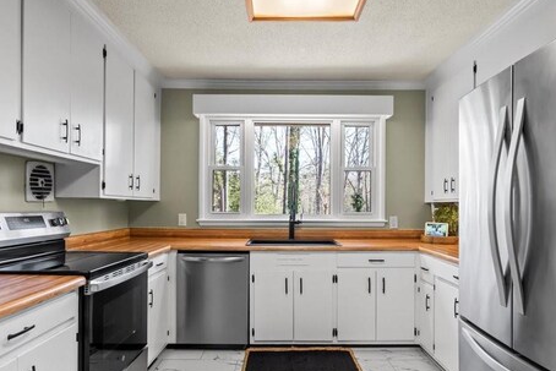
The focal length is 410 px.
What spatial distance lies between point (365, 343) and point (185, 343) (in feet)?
4.88

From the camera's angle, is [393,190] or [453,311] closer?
[453,311]

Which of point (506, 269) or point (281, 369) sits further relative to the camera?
point (281, 369)

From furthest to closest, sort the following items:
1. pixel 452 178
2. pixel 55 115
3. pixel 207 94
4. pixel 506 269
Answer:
pixel 207 94 > pixel 452 178 > pixel 55 115 > pixel 506 269

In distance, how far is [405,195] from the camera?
4009 millimetres

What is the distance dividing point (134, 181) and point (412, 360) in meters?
2.61

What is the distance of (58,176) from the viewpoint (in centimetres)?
273

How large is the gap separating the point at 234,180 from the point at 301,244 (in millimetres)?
949

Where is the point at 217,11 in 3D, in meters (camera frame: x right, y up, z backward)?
(-0.37, 1.07, -2.59)

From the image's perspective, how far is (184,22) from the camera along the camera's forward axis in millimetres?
2750

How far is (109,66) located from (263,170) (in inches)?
67.5

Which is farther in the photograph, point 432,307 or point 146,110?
point 146,110

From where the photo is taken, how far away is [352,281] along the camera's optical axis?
132 inches

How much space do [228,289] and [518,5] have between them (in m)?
2.77

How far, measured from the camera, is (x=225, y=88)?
401 centimetres

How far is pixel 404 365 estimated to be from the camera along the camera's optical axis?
9.81ft

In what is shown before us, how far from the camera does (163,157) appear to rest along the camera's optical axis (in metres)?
4.03

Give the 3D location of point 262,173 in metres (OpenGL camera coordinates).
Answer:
(-0.15, 0.12, -4.08)

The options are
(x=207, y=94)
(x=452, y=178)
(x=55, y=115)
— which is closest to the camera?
(x=55, y=115)

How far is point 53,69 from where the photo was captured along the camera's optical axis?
7.10 ft

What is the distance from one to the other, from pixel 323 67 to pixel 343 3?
1.04 meters

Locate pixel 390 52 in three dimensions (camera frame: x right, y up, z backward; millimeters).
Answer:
(871, 1031, -3229)

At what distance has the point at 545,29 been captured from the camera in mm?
2195
